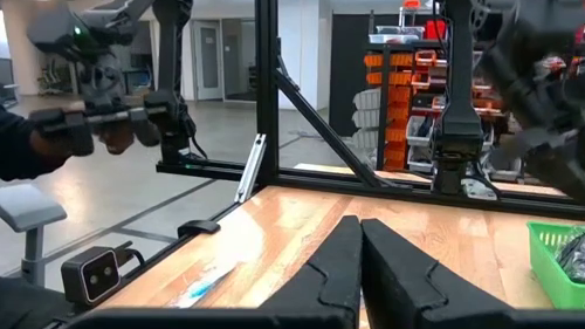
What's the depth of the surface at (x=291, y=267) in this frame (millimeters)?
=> Maybe 476 millimeters.
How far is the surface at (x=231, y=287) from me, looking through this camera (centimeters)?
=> It's 43.6 centimeters away.
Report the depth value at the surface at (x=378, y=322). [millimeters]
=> That's 81 millimeters.
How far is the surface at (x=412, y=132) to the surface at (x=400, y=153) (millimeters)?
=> I get 185 millimeters.
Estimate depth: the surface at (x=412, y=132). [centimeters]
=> 237.8 centimeters or so.
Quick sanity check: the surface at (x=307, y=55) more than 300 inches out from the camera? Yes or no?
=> No
